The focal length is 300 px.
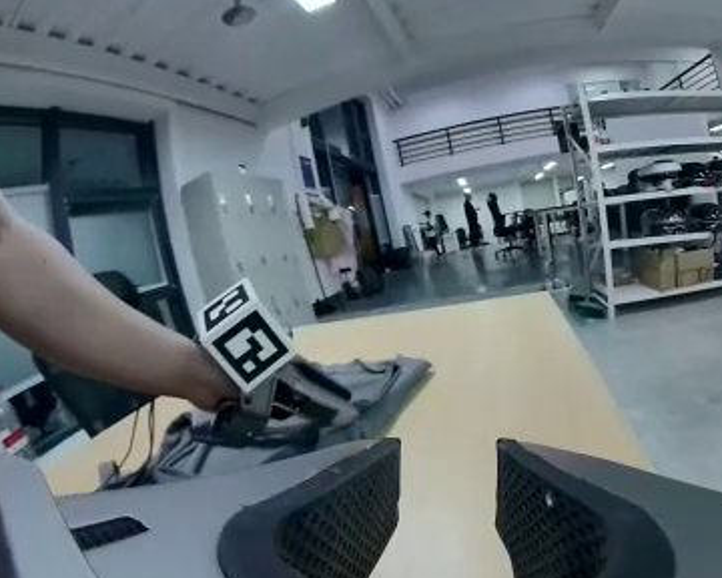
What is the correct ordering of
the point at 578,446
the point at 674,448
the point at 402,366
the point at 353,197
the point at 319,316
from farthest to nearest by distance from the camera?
the point at 353,197
the point at 319,316
the point at 674,448
the point at 402,366
the point at 578,446

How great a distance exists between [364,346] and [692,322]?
2.405m

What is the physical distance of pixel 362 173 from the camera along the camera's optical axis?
566.1 centimetres

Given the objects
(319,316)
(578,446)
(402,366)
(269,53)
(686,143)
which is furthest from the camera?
(319,316)

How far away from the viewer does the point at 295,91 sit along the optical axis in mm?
3122

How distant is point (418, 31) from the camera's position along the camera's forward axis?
2.279 m

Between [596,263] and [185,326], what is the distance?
12.631ft

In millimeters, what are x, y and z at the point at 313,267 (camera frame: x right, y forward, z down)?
(-591, 3867, -261)

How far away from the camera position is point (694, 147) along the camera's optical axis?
4.741ft

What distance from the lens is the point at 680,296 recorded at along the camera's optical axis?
68.81 inches

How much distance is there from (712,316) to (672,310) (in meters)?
0.349

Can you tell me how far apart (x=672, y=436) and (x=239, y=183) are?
3.265 m

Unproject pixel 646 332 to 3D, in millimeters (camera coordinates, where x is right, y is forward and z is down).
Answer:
(1989, 1513, 307)

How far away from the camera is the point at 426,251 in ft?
17.973

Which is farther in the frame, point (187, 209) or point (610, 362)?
point (187, 209)

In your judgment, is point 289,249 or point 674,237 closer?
point 674,237

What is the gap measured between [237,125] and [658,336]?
14.232ft

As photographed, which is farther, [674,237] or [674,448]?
[674,237]

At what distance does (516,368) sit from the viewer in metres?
0.433

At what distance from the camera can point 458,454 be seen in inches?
11.72

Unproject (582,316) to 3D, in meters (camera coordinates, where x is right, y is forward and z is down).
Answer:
(1.880, 2.129, 0.232)

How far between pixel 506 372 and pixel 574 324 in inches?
86.95

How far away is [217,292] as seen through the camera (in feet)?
8.173
